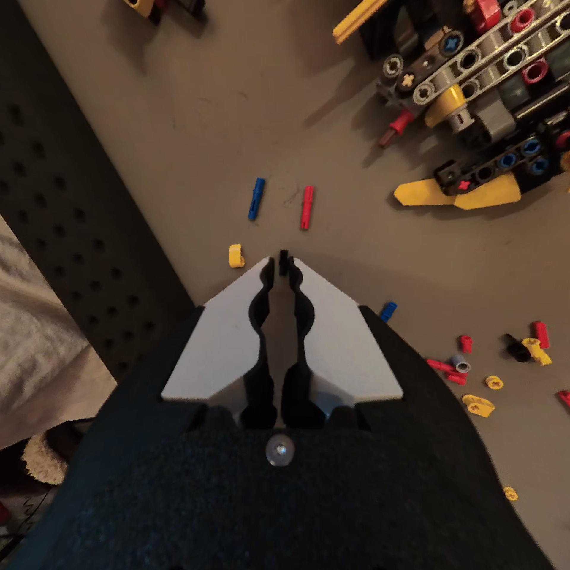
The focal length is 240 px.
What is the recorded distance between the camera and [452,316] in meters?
0.142

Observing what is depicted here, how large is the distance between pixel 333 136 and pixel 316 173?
0.065 ft

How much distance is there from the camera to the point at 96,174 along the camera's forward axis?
15.2 centimetres

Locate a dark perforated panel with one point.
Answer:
(61, 200)

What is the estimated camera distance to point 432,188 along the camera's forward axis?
0.119 m

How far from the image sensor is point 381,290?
147mm

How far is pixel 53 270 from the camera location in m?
0.176

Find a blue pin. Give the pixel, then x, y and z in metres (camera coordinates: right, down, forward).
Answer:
[256,198], at (-0.017, -0.051, 0.142)

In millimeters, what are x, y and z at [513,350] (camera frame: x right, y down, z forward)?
(129, 37, 135)

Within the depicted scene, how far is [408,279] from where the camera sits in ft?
0.465

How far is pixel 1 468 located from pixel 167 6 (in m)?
0.544

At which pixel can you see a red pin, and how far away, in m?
(307, 207), 0.138 m

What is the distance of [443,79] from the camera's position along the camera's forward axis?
9.1cm

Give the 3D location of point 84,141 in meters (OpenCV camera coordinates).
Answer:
(-0.126, -0.090, 0.150)

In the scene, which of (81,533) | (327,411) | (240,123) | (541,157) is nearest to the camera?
(81,533)

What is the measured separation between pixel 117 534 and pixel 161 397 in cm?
2.7

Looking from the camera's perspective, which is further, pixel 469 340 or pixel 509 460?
pixel 509 460

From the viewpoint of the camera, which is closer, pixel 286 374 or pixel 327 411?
pixel 327 411

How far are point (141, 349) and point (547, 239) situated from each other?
25.9 centimetres

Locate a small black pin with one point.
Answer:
(283, 258)

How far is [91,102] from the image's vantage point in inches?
5.98
